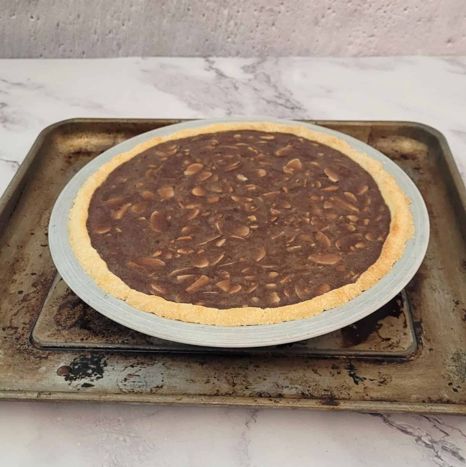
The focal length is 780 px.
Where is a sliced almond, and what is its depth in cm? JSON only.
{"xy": [325, 258], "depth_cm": 56.2}
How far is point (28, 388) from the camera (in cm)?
52.7
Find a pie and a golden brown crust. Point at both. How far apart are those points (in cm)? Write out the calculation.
Pie: at (239, 224), depth: about 59.2 cm
Golden brown crust: at (243, 313), depth: about 52.5 cm
Offset in the image plane: about 6.0 cm
Depth offset = 59.2 - 52.5 = 6.7 cm
Total distance = sqrt(offset in the image plane^2 + depth offset^2) = sqrt(6.0^2 + 6.7^2) = 9.0 cm
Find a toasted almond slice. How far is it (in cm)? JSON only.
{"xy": [150, 262], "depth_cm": 56.4}
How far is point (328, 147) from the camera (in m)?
0.679
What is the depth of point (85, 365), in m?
0.542
